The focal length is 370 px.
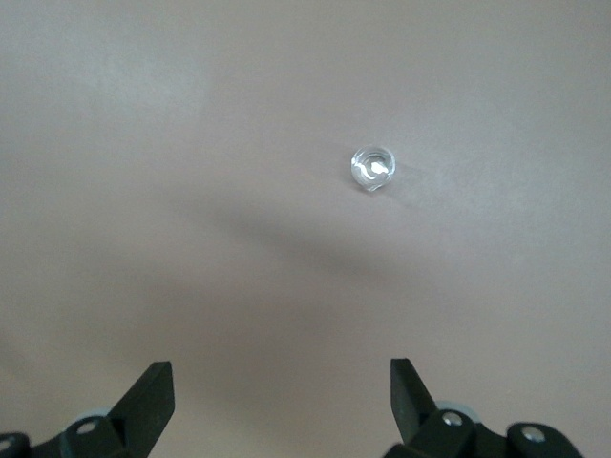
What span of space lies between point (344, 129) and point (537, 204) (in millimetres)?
248

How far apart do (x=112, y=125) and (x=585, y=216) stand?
0.644 meters

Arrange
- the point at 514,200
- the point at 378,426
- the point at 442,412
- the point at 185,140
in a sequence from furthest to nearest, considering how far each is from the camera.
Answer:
the point at 185,140 > the point at 378,426 > the point at 514,200 > the point at 442,412

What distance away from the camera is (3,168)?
60.7 centimetres

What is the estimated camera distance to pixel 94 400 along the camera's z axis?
23.39 inches

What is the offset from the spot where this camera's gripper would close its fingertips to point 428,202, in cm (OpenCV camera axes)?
(16.0, -9.4, 29.3)

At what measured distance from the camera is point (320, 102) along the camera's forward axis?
47.9cm

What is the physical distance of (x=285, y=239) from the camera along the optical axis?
0.502 metres

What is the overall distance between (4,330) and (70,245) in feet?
0.685

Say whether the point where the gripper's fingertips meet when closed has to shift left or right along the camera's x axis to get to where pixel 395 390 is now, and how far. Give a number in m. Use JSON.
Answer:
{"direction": "right", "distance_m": 0.044}

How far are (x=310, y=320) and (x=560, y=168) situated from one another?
0.355m

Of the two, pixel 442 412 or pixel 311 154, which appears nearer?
pixel 442 412

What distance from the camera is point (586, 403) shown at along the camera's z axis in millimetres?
429

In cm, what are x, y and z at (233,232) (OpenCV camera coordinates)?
(-10.4, 0.2, 51.9)

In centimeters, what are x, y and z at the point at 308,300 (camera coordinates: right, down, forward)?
(0.2, 9.4, 50.0)

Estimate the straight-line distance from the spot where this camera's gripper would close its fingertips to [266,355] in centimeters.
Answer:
37.7

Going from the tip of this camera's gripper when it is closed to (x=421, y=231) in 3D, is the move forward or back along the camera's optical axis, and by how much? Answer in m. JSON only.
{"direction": "forward", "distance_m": 0.297}

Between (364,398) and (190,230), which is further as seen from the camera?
(190,230)

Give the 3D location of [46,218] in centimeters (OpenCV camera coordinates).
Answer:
(-42.4, -2.0, 59.3)

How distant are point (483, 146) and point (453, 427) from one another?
0.409 metres

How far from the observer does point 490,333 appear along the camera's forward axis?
449mm

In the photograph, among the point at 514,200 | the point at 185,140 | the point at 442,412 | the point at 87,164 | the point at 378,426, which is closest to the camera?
the point at 442,412

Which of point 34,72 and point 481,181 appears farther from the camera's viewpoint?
point 34,72

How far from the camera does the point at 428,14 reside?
442 mm

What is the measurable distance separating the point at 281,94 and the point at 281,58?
4.8 centimetres

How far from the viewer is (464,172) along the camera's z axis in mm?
445

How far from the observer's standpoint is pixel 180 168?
53.2cm
